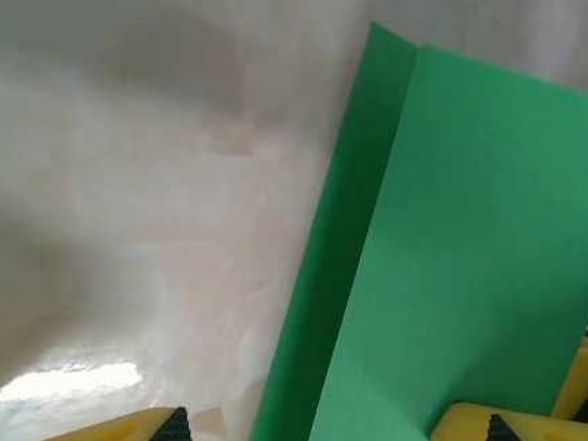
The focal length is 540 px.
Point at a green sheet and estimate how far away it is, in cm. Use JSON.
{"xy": [516, 179], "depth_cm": 12.5}
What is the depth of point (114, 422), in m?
0.08
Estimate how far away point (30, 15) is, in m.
0.08
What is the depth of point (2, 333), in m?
0.09
